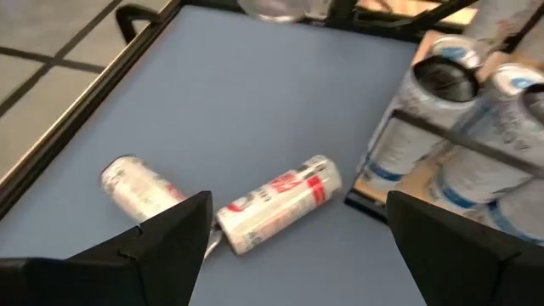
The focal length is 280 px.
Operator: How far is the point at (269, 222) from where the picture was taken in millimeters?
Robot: 307
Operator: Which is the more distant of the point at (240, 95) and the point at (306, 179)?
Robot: point at (240, 95)
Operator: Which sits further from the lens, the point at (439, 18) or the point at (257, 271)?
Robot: point at (439, 18)
